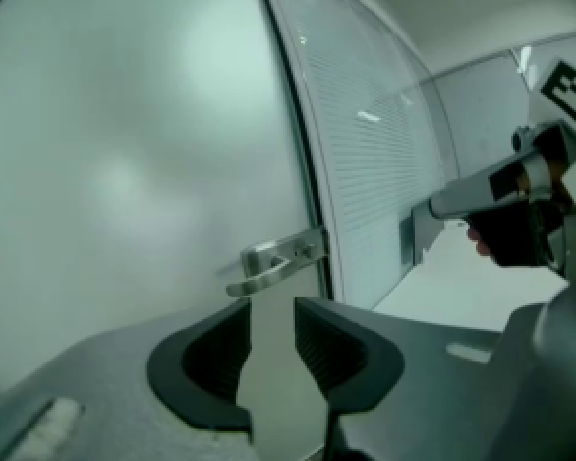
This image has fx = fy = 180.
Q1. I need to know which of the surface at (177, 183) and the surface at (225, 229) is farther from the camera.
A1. surface at (225, 229)

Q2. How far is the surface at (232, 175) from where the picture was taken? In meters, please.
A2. 0.277

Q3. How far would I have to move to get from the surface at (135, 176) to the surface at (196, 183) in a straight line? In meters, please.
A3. 0.092

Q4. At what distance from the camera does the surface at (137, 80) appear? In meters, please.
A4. 0.165

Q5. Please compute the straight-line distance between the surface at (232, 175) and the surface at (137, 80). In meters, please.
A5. 0.236

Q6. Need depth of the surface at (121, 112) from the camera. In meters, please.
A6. 0.162

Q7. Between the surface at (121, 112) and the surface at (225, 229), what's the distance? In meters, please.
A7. 0.254

